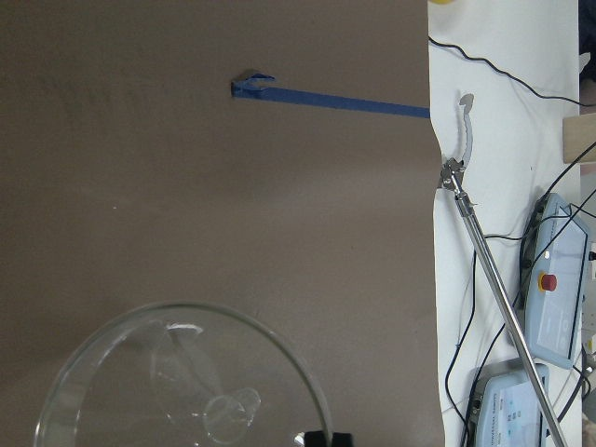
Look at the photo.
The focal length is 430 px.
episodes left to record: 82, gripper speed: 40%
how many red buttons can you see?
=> There is one red button.
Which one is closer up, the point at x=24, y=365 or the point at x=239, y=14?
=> The point at x=24, y=365 is in front.
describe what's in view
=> A brown surface with a strip of blue tape and a clear, round, see-through object in the foreground, next to a white area with a metal rod, black cables and pale blue devices.
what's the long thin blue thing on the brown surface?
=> It looks like a strip of blue tape.
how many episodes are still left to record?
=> 82 episodes
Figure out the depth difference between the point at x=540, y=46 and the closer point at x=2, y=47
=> 589 millimetres behind.
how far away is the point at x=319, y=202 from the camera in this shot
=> The depth is 341 millimetres.
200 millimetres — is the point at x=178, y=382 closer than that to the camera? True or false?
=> false
